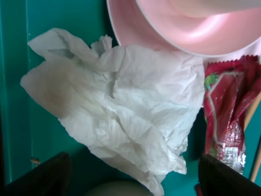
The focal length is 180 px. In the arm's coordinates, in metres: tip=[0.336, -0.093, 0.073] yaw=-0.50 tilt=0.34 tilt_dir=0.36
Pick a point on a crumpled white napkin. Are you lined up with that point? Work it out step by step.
Crumpled white napkin: at (119, 103)
Going straight down, the gripper lands at: (120, 127)
Gap right in the picture ≈ -0.001 m
Gap up in the picture ≈ 0.020 m
Picture right, in the arm's axes = (cos(yaw), sin(yaw)) = (cos(-0.50), sin(-0.50)) = (0.878, -0.479)
Picture up, in the arm's axes = (-sin(yaw), cos(yaw)) = (0.479, 0.878)
Move = gap right × picture right + gap up × picture up = -0.001 × (0.878, -0.479) + 0.020 × (0.479, 0.878) = (0.009, 0.018) m
Goal = tip + move = (0.336, -0.093) + (0.009, 0.018) = (0.345, -0.075) m
Length of the move = √(0.009² + 0.018²) = 0.02012 m
Lined up (within 0.02 m)? 0.02012 ≥ 0.02, so no
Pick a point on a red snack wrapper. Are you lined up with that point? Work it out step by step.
Red snack wrapper: at (227, 109)
Going straight down, the gripper lands at: (120, 127)
Gap right in the picture ≈ 0.086 m
Gap up in the picture ≈ 0.016 m
Picture right, in the arm's axes = (cos(yaw), sin(yaw)) = (cos(-0.50), sin(-0.50)) = (0.878, -0.479)
Picture up, in the arm's axes = (-sin(yaw), cos(yaw)) = (0.479, 0.878)
Move = gap right × picture right + gap up × picture up = 0.086 × (0.878, -0.479) + 0.016 × (0.479, 0.878) = (0.083, -0.027) m
Goal = tip + move = (0.336, -0.093) + (0.083, -0.027) = (0.419, -0.120) m
Length of the move = √(0.083² + (-0.027)²) = 0.087 m
Lined up (within 0.02 m)? 0.087 ≥ 0.02, so no
